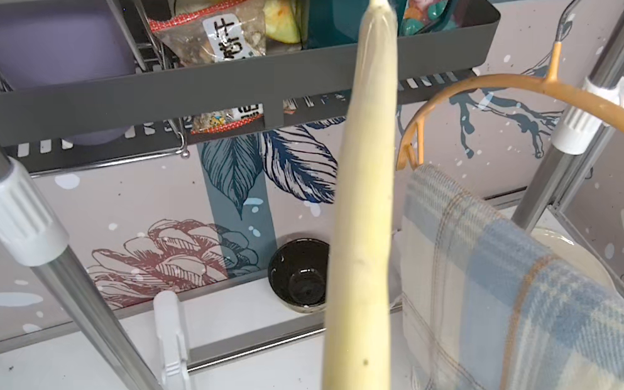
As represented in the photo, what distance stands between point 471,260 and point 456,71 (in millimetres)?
154

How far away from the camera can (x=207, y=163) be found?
587 millimetres

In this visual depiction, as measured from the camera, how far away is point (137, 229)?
606 mm

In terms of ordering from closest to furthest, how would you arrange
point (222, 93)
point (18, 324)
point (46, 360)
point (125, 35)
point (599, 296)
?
point (599, 296)
point (125, 35)
point (222, 93)
point (46, 360)
point (18, 324)

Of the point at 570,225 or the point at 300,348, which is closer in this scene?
the point at 300,348

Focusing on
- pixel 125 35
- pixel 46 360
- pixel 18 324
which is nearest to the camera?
pixel 125 35

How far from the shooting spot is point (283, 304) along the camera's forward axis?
638 mm

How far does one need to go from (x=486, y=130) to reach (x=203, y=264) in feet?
1.69

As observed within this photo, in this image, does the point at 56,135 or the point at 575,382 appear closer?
the point at 575,382

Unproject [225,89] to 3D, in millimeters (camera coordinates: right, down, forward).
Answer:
(-58, -66, 308)

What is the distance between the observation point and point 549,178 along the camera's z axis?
335 millimetres

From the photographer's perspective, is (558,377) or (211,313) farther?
(211,313)

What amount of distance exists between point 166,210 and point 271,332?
0.22 metres

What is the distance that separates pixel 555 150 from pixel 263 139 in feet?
1.23

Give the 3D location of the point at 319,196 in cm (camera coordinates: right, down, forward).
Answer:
(1.4, 0.6, 68.9)

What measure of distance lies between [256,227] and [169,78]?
406 mm

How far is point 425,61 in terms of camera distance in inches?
13.60

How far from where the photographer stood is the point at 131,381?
34.4 centimetres

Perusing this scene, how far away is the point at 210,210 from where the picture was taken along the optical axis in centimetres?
63.1

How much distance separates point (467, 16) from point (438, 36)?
0.08m

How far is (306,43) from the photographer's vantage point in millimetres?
343

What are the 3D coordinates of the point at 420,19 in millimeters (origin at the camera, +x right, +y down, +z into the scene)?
(88, -129, 350)

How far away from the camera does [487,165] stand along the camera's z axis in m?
0.78
